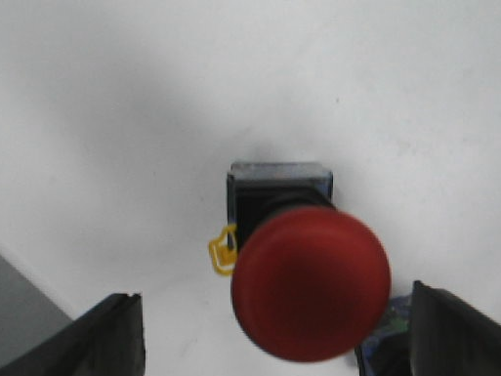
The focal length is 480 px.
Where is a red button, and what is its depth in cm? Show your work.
Pixel: (311, 280)
Edges: (232, 284), (390, 284)
Apparent span = 390 - 232 = 158 px
Actual span: about 3.7 cm
Distance from the camera = focal length * actual span / apparent span = 480 * 3.7 / 158 = 11.2 cm
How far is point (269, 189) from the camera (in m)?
0.153
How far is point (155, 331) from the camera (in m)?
0.193
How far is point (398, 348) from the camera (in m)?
0.175
